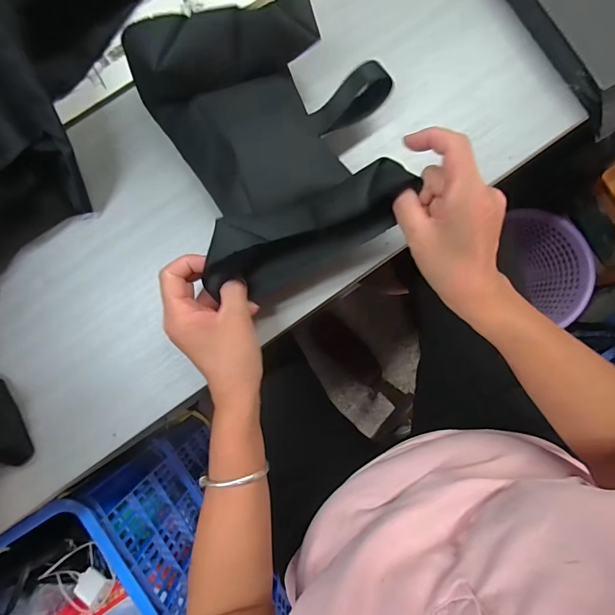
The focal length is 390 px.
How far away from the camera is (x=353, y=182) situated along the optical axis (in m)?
0.320

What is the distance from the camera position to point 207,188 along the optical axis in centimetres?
38.7

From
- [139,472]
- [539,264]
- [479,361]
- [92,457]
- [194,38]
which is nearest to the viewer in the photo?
[194,38]

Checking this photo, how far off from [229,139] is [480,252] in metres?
0.222

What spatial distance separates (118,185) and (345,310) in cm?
76.7

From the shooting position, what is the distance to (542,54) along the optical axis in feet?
1.350

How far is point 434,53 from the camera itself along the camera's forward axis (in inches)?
16.56

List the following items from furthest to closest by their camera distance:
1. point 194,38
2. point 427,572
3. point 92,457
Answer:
1. point 92,457
2. point 194,38
3. point 427,572

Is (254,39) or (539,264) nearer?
(254,39)

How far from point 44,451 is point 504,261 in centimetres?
96.4

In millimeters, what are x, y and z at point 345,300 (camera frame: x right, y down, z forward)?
(105, -16, 1100)

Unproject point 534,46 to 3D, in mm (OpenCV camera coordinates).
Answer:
(228, -261, 412)

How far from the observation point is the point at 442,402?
20.22 inches

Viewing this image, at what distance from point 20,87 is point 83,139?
83mm

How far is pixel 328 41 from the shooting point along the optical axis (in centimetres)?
41.7

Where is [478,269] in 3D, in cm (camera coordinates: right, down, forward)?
(13.1, -2.8, 30.7)

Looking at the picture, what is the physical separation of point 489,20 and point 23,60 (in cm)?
43.2

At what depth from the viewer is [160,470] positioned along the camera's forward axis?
0.759 metres

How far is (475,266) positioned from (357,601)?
0.245 m

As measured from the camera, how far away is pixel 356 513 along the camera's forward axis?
37.5 cm

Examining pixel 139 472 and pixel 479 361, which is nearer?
pixel 479 361

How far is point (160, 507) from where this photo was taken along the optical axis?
0.702m

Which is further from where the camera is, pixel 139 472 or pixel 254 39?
pixel 139 472
